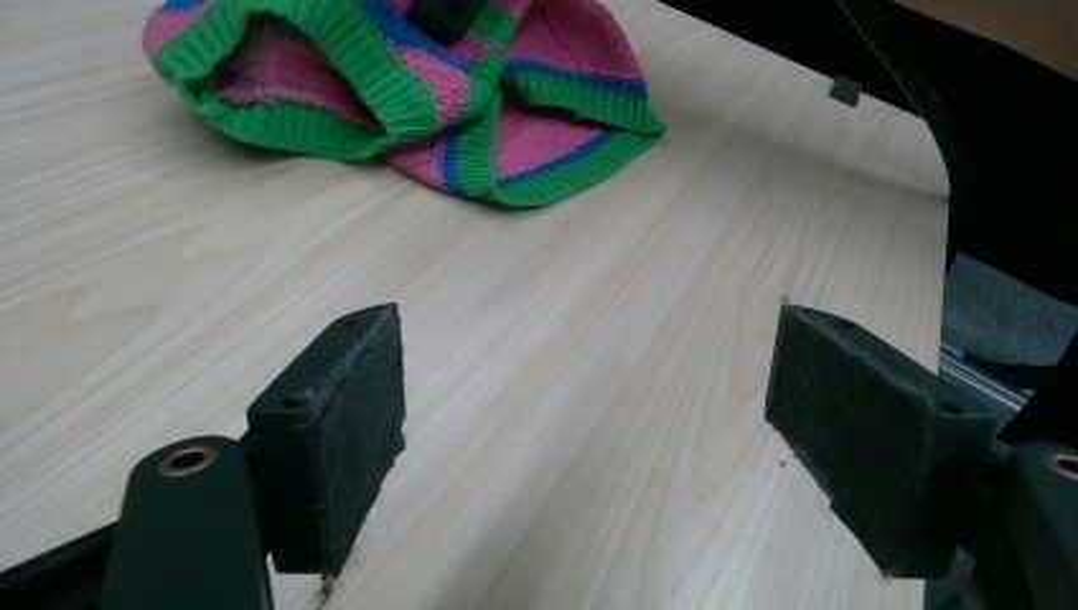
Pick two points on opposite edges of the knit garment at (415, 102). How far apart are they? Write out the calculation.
Physical size: about 20.6 cm
Edge pixels: (186, 102), (647, 102)
Size in the image = 647 - 186 = 461 px
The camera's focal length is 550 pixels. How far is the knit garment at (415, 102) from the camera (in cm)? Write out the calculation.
Distance from the camera = focal length * physical size / size in the image = 550 * 20.6 / 461 = 24.6 cm
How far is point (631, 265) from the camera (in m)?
0.230
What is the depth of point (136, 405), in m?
0.149
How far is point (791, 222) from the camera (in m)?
0.278
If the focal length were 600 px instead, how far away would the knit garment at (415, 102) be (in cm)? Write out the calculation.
Distance from the camera = focal length * physical size / size in the image = 600 * 20.6 / 461 = 26.8 cm
